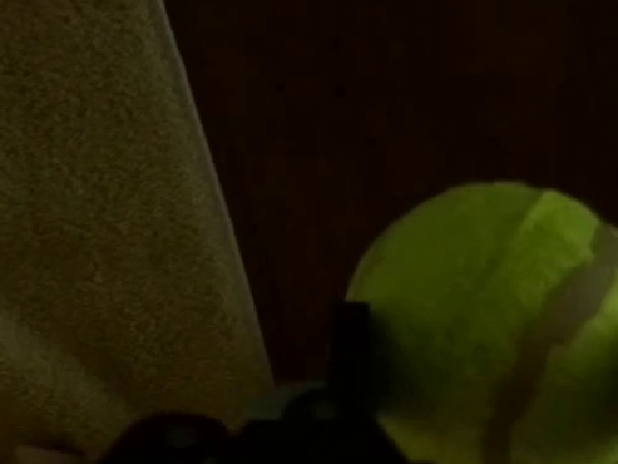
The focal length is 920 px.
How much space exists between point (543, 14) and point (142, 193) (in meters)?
0.159

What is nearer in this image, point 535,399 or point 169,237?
point 535,399

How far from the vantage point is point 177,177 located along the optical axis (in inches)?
13.30

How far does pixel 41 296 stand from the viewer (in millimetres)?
347

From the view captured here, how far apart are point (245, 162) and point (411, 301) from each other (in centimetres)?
18.4

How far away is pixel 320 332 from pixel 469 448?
0.191 metres

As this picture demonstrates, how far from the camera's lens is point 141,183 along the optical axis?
338 mm

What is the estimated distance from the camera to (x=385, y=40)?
33.2cm

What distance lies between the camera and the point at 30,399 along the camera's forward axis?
1.144ft

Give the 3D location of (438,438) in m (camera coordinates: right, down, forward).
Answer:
(0.024, 0.038, 0.168)

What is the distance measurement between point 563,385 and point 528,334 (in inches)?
0.46

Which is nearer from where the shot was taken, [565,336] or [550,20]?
[565,336]

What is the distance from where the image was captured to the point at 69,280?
34.5cm

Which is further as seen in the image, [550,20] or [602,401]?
[550,20]

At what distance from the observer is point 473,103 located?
33.6 centimetres

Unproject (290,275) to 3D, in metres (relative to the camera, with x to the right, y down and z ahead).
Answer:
(-0.007, 0.017, 0.351)

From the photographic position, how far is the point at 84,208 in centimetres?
33.9

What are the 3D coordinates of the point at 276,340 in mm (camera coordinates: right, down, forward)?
(-12, 42, 356)

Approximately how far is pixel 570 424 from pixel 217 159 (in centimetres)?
20.4

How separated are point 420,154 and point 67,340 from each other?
15.0 cm

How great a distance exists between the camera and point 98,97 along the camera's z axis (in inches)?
13.03
